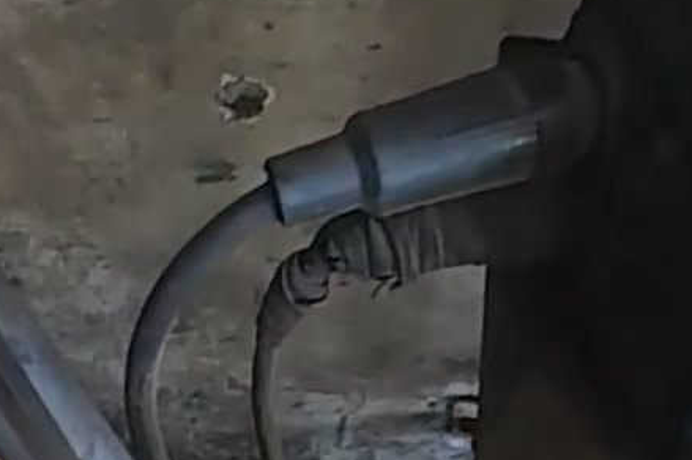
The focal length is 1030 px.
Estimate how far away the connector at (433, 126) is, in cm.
32.8
